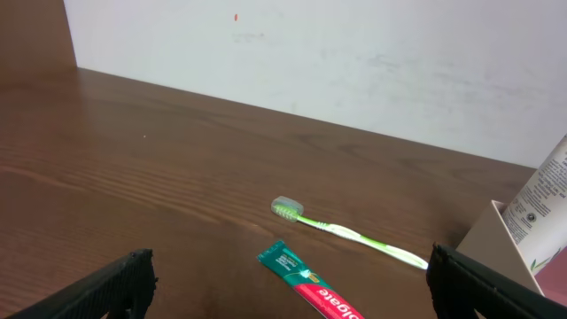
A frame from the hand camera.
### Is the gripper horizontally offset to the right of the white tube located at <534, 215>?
no

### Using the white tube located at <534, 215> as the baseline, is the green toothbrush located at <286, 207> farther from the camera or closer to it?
farther

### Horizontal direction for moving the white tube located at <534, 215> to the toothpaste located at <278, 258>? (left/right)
left

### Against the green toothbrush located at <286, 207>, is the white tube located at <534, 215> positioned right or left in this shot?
right

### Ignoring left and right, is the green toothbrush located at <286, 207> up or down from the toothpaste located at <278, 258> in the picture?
up

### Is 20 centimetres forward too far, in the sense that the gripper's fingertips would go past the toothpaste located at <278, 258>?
yes

